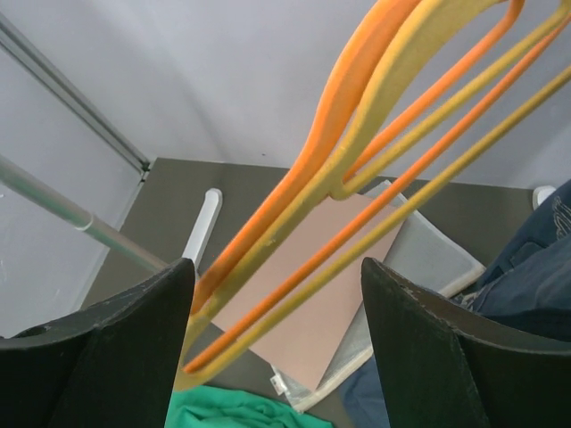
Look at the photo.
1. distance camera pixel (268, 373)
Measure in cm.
52.1 centimetres
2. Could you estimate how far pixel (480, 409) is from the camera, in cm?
6.4 centimetres
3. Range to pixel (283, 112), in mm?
551 millimetres
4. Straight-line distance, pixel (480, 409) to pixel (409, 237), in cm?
51.1 centimetres
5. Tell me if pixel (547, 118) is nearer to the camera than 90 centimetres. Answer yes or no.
yes
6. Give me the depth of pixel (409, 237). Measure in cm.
55.0 centimetres
